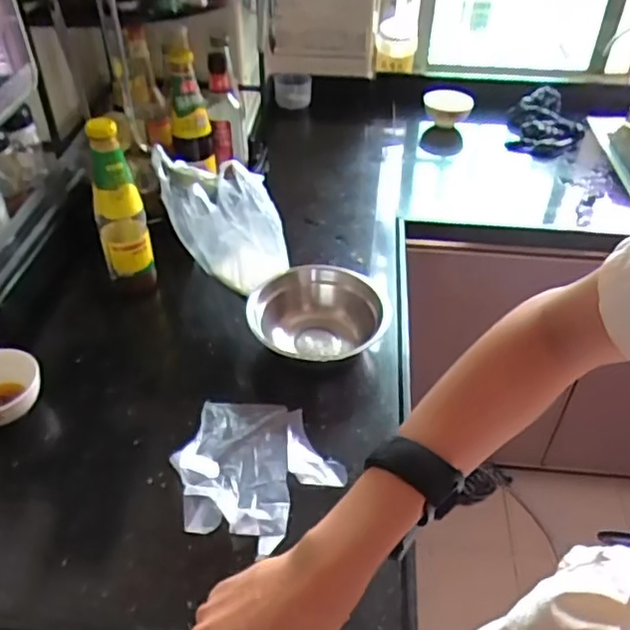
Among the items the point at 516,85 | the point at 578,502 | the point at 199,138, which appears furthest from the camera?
the point at 516,85

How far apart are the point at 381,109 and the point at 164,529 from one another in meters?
1.274

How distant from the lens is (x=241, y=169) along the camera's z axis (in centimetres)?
87.4

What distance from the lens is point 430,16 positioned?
5.720ft

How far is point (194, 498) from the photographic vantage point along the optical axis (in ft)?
2.296

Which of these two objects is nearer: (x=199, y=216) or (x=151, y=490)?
(x=151, y=490)

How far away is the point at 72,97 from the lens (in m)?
1.100

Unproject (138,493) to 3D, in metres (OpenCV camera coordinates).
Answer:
(-0.206, 0.209, 0.733)

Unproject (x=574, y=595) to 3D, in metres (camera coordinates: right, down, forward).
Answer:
(0.167, 0.180, 0.402)

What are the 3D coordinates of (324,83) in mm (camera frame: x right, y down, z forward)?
(25, -609, 1645)

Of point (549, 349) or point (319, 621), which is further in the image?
point (549, 349)

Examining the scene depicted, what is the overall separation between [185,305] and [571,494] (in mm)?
1019

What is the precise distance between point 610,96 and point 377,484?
4.950 feet

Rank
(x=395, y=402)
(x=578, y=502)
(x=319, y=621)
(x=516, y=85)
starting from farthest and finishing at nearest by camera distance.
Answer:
(x=516, y=85) → (x=578, y=502) → (x=395, y=402) → (x=319, y=621)

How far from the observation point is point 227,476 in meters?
0.735

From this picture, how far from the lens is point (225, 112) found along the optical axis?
116.7 centimetres

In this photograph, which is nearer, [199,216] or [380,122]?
[199,216]

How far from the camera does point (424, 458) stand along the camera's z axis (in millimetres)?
388

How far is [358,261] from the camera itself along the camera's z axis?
1.082 m

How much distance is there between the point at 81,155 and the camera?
0.954 metres

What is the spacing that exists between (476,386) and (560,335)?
2.43 inches

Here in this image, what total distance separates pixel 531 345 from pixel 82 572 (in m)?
0.519

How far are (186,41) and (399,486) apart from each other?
962mm
